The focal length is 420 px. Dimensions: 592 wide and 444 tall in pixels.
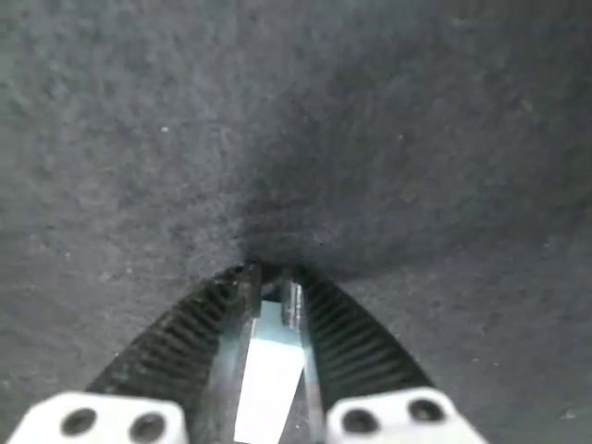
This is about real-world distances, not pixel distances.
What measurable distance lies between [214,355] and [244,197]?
0.04 metres

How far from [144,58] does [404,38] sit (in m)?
0.06

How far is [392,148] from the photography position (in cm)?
10.0

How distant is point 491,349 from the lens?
14.4 cm

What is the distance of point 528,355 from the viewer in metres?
0.14

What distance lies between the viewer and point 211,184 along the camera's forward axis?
110 millimetres

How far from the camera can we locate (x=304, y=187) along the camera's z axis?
109mm

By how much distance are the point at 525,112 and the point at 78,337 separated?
0.16 metres

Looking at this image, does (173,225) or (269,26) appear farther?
(173,225)

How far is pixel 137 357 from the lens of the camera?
0.297ft

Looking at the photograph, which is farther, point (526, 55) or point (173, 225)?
point (173, 225)

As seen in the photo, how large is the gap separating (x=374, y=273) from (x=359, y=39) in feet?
0.22

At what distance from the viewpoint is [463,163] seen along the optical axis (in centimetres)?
10.1

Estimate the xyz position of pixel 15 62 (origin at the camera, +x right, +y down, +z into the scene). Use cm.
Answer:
(-6.2, -3.5, 9.4)

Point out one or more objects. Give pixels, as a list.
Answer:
- pale strip [267,370]

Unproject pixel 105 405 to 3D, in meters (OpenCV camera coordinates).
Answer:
(-0.034, 0.035, 0.077)

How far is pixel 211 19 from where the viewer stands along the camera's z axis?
86 mm
